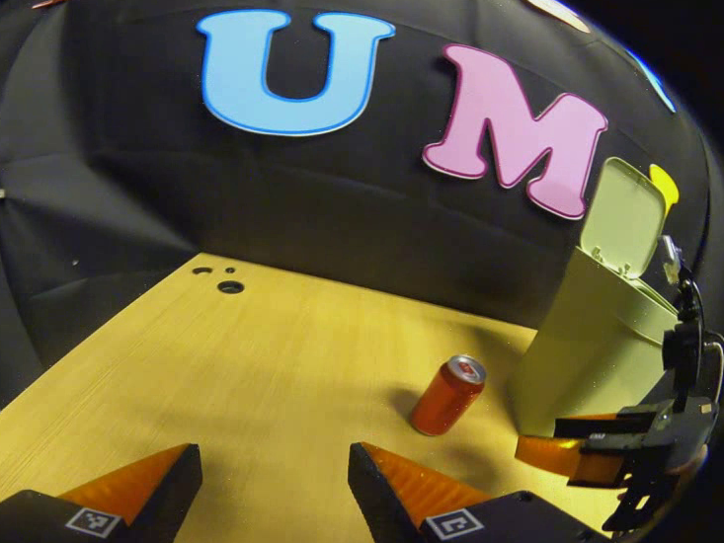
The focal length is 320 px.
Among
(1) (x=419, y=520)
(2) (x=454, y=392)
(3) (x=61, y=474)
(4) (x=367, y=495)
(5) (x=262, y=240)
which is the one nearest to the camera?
(1) (x=419, y=520)

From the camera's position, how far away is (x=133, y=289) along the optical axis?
0.629 m

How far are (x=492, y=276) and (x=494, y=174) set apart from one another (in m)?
0.252

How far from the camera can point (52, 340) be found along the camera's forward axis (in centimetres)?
45.4

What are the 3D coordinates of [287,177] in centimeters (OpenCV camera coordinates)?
(-12.7, -20.2, 55.5)

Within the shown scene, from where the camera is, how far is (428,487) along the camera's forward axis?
0.096 metres

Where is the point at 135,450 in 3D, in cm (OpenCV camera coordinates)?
(-22.0, 20.9, 21.1)

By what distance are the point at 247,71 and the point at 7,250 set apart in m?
0.625

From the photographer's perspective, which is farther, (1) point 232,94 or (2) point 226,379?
(1) point 232,94

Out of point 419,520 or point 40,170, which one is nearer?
point 419,520

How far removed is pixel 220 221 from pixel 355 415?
502 mm

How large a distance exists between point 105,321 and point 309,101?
74.3cm

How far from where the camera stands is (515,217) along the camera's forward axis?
1.884 ft

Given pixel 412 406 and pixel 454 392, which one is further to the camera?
pixel 412 406

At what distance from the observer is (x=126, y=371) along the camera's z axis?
309 mm

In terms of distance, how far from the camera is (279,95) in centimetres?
45.8

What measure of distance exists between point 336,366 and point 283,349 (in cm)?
8.6

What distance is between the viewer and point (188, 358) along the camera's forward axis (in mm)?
378

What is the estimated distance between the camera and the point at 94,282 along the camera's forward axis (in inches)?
21.70

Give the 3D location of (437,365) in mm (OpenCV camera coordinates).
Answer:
(138, 178, 522)

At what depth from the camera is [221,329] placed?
1.528 feet

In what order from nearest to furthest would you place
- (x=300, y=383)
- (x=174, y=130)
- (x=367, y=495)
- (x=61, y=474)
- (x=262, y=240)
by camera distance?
(x=367, y=495), (x=61, y=474), (x=300, y=383), (x=174, y=130), (x=262, y=240)

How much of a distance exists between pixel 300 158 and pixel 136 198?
1.233 ft
